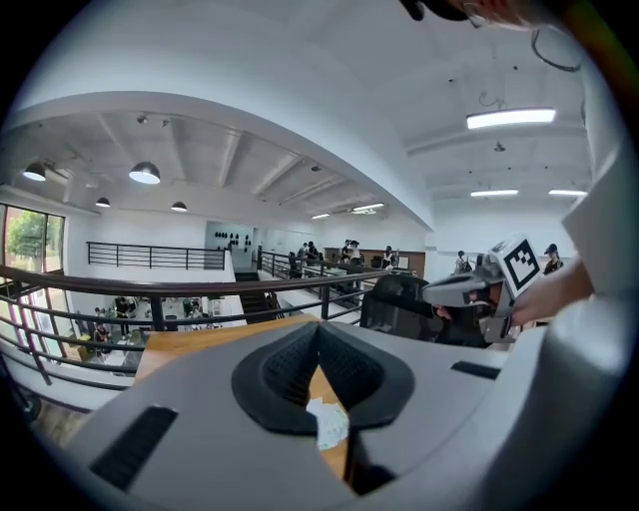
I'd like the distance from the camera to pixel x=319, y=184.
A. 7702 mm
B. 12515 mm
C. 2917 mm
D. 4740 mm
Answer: D
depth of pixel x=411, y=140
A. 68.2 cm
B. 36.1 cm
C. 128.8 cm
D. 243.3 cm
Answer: D
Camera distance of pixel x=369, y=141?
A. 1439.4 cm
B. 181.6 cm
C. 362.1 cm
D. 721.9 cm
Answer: B
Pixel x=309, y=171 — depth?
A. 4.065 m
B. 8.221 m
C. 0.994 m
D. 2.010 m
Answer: A
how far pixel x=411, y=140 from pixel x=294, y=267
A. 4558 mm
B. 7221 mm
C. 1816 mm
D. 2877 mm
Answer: A
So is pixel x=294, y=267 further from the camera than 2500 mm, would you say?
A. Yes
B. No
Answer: A
